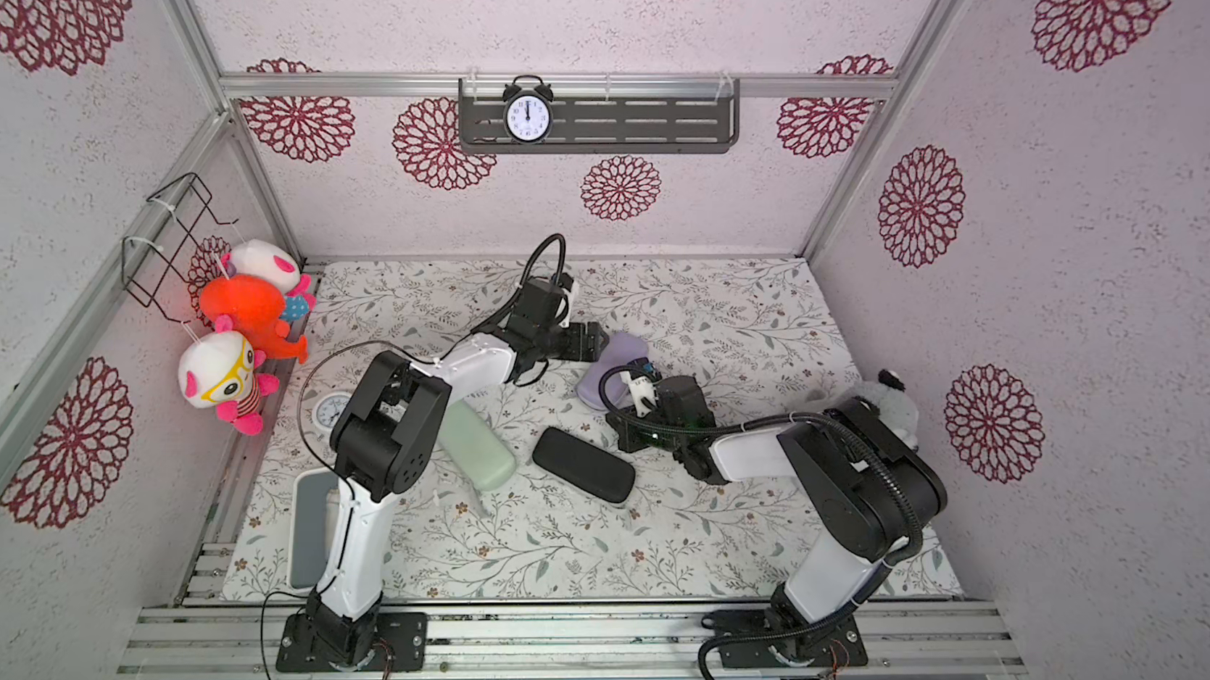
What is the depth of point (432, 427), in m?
0.564
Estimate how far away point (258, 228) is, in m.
1.146
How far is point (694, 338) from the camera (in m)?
1.109
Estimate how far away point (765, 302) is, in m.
1.162
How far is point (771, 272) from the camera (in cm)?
122.0
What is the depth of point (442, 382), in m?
0.575
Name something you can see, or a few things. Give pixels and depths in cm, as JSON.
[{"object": "mint green zippered umbrella case", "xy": [485, 457], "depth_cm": 91.0}, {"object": "white pink plush doll", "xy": [255, 258], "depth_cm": 96.1}, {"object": "striped plush doll with glasses", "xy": [217, 369], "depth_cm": 81.3}, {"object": "orange plush toy", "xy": [239, 302], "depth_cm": 91.6}, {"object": "grey husky plush toy", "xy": [887, 392], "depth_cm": 77.7}, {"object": "black alarm clock", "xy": [528, 118], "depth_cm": 92.0}]
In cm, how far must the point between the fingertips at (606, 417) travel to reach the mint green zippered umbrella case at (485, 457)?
22.9
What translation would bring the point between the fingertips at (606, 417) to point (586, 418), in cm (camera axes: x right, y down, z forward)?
-3.5, 0.6, 1.6
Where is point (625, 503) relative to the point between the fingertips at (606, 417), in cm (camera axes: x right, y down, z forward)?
1.5, 11.8, -10.5
